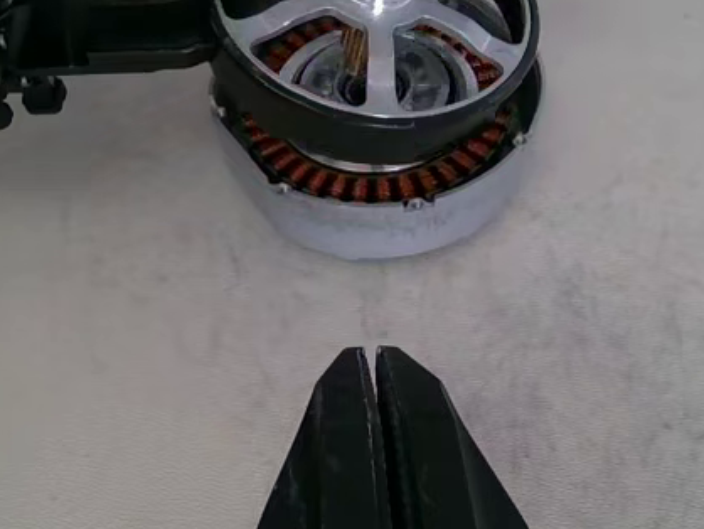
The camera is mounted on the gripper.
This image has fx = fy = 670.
Operator: How far away does the spoked rotor near (374, 27) sit from the point where this was shot, in cm?
Robot: Looks like 15.7 cm.
Operator: Is the copper-coloured windings near (368, 177) less than 24 cm out from the lens?
Robot: yes
Operator: camera to the point at (464, 95) distance pls
Answer in cm.
Robot: The point at (464, 95) sits about 16.2 cm away.
Operator: The point at (635, 475) — depth, in cm?
Robot: That's 16.2 cm.
